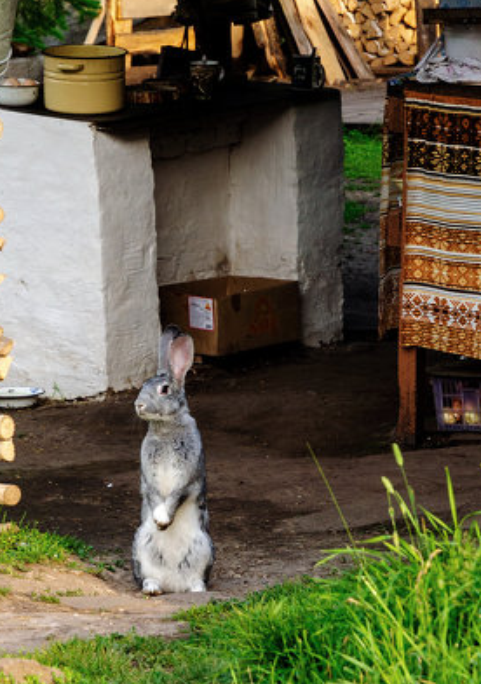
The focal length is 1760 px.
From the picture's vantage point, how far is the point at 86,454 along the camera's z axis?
8.37 meters

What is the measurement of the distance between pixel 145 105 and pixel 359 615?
5980 millimetres

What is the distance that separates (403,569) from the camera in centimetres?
396

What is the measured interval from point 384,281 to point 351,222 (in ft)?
13.4

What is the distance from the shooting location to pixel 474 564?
3800mm

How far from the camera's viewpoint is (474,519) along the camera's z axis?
6303 millimetres

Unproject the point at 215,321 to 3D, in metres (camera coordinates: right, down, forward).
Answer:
(-0.14, -0.11, 9.70)

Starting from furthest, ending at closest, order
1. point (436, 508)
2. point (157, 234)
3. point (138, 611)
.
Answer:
point (157, 234) > point (436, 508) > point (138, 611)

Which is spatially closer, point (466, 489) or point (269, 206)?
point (466, 489)

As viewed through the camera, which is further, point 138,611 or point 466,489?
point 466,489

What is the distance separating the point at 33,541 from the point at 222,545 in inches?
36.0

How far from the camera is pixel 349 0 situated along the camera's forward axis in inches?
732

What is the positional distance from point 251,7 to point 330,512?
152 inches

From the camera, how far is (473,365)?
8.43m

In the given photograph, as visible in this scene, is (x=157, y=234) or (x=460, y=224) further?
(x=157, y=234)

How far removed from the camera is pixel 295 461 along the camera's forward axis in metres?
8.11

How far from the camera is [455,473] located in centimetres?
752

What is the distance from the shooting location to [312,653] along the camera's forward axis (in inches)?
157

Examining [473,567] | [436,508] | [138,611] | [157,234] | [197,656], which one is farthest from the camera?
[157,234]

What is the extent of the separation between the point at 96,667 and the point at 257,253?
19.4ft

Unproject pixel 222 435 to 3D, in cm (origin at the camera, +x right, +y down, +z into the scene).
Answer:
(-9, 46, 862)

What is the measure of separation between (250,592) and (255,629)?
163cm

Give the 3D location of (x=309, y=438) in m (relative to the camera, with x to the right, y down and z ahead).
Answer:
(0.33, 0.46, 8.45)
